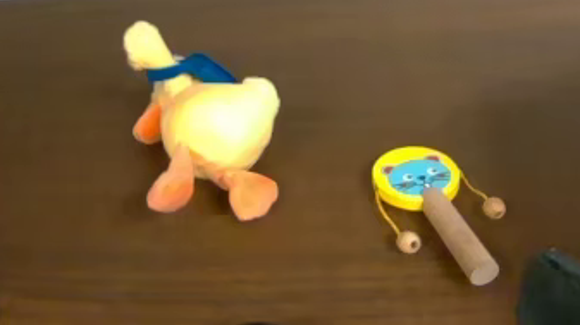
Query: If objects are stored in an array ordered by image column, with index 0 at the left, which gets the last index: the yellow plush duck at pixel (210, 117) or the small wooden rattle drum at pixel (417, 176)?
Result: the small wooden rattle drum
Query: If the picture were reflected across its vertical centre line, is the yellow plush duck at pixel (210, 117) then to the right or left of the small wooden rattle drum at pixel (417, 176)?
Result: right
